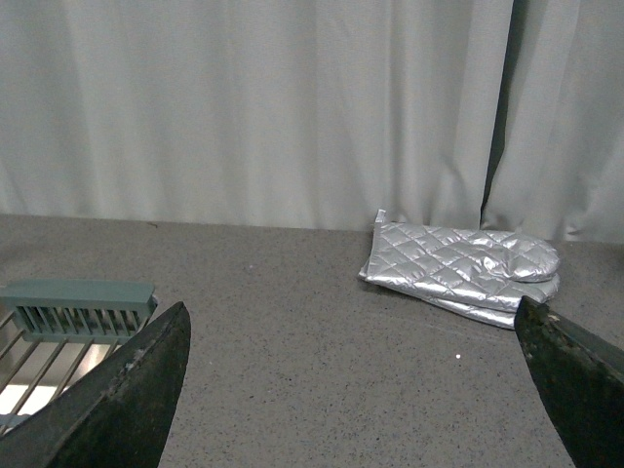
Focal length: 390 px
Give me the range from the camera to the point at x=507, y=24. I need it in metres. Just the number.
0.470
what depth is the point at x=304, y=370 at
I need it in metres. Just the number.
0.414
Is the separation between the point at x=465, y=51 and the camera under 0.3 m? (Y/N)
N
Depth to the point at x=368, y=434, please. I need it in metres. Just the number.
0.357
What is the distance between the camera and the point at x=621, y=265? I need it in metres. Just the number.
0.595
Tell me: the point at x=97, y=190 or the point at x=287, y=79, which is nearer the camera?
point at x=287, y=79
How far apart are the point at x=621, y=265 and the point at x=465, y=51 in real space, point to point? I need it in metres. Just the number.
0.411
